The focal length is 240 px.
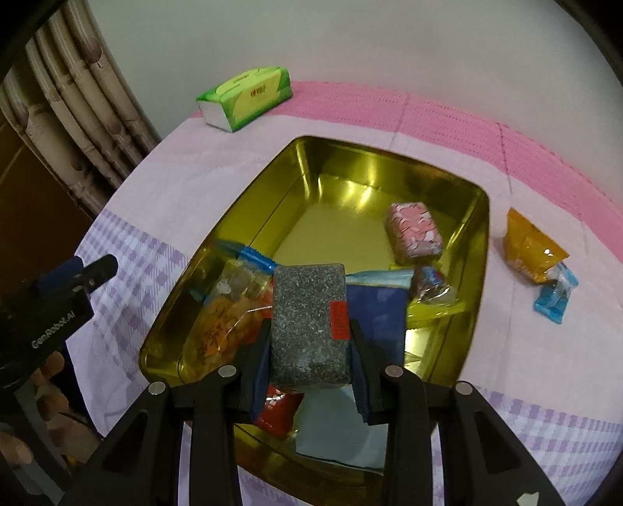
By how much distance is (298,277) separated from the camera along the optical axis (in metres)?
0.118

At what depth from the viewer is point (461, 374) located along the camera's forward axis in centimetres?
13.0

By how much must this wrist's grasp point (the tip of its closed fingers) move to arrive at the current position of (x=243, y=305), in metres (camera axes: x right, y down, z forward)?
(-0.044, -0.006, 0.020)

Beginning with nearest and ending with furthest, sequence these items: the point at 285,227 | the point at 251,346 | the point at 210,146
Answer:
the point at 251,346, the point at 285,227, the point at 210,146

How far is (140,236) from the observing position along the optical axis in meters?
0.240

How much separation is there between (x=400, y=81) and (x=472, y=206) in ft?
0.907

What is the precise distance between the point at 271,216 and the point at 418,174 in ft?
0.436

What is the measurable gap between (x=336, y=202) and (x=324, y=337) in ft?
0.455

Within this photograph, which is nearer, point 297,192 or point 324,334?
point 324,334

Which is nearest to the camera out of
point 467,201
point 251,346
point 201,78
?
point 251,346

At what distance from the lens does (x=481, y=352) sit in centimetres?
13.3

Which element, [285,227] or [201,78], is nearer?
[285,227]

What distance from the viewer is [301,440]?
0.103 metres

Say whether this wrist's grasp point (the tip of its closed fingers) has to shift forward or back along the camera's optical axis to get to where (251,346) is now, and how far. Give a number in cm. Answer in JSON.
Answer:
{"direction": "back", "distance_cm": 3.5}

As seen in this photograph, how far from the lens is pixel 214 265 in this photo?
17.2 centimetres

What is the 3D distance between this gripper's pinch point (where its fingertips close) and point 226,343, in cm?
5.5

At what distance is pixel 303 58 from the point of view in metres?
0.307

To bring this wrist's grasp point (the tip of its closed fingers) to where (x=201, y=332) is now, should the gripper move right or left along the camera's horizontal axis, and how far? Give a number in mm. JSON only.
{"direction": "left", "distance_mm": 71}

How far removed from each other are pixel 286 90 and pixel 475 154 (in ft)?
0.969

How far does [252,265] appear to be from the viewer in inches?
6.81

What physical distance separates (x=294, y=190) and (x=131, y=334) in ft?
0.728

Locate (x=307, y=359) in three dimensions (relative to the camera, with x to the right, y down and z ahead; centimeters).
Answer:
(-0.1, 4.4, 9.8)

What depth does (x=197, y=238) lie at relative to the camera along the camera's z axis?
0.220 metres

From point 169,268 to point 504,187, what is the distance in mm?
371

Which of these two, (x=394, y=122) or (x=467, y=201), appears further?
(x=394, y=122)

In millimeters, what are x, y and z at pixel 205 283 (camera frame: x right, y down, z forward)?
(-79, 18, 166)

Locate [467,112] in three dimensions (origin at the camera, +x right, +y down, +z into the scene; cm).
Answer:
(24.6, -22.9, 25.9)
